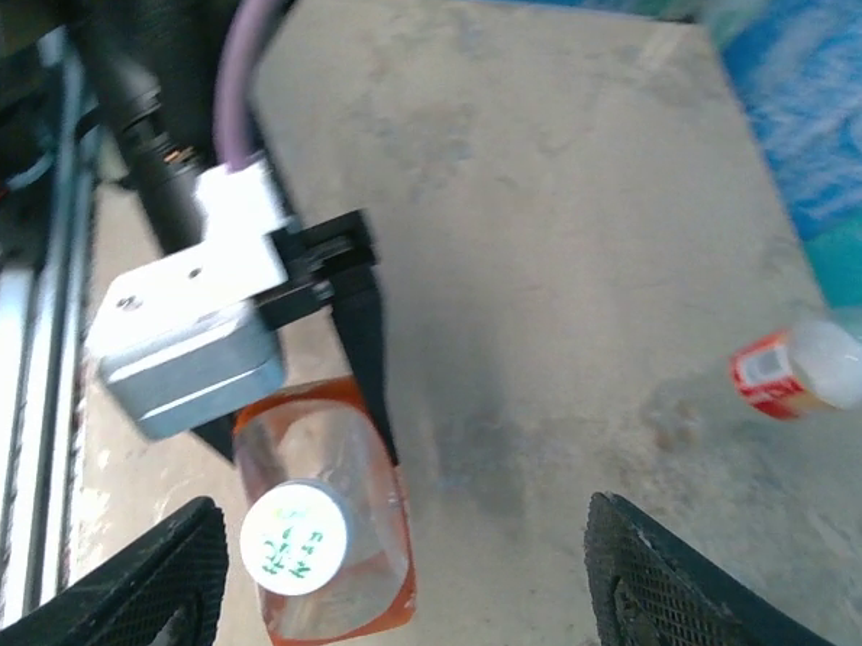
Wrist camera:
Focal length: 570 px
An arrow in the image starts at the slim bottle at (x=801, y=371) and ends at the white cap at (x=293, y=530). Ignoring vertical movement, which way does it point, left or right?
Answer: left
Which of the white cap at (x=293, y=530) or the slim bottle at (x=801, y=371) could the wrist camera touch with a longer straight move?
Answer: the slim bottle
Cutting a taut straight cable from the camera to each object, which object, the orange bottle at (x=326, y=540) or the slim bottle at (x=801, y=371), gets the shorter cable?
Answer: the orange bottle
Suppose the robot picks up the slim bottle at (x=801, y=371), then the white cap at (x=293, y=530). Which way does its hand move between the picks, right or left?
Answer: left
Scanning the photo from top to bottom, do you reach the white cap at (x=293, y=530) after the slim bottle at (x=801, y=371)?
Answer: yes
